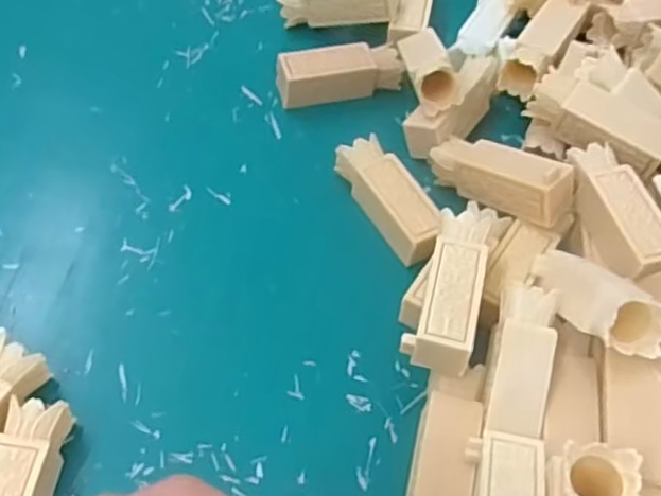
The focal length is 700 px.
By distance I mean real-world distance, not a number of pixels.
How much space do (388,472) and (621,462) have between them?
0.08 metres

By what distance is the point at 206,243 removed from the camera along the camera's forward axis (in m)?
0.30

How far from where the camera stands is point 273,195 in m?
0.32

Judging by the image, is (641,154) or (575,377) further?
(641,154)

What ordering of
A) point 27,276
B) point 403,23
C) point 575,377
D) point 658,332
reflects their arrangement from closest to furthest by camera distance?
point 658,332 < point 575,377 < point 27,276 < point 403,23

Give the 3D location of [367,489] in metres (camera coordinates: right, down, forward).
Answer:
(0.013, 0.086, 0.249)

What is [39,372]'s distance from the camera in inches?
9.81

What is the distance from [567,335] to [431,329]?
5.8 centimetres

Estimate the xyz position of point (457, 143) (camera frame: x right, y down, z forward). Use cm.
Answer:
(5.7, -4.7, 32.2)

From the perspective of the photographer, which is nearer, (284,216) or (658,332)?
(658,332)

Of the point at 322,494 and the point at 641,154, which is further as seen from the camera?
the point at 641,154

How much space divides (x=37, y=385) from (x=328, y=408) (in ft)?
0.35

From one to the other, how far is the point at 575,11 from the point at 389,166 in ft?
0.43

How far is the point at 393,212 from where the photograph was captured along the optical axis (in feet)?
0.98

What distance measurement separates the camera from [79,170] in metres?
0.32

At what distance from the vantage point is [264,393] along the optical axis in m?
0.27

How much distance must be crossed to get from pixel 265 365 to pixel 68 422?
7.5 centimetres

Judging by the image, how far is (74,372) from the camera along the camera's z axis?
262 mm

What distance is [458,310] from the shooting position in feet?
0.81

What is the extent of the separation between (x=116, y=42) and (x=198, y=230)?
0.13m

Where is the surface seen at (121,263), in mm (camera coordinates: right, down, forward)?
(-88, 6, 293)

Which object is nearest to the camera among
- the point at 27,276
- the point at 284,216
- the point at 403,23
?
the point at 27,276

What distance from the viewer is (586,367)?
26.0cm
